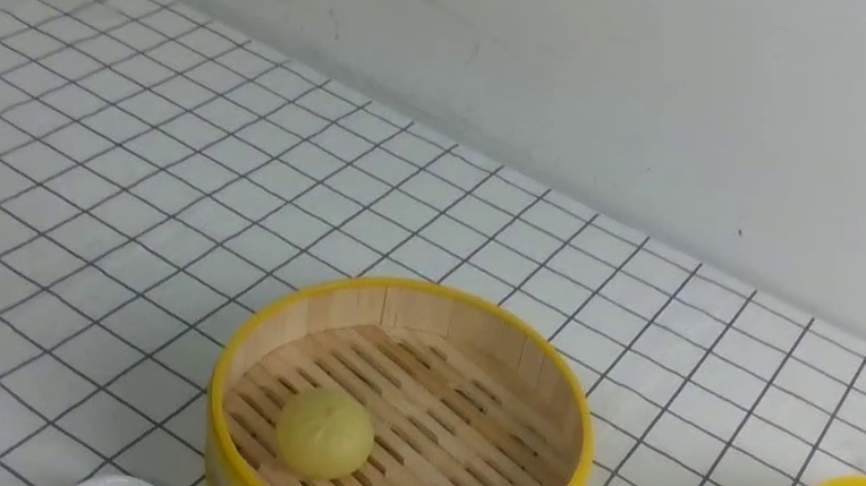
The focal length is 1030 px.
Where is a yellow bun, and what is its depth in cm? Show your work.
Position in the image: (323, 427)
Edges: (277, 434), (373, 434)
Apparent size = 373 - 277 = 96 px
Real size ≈ 5.4 cm
Distance = focal length · real size / apparent size = 1030 · 5.4 / 96 = 57.9 cm
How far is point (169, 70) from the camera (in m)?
0.946
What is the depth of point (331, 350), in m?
0.664
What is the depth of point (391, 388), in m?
0.648
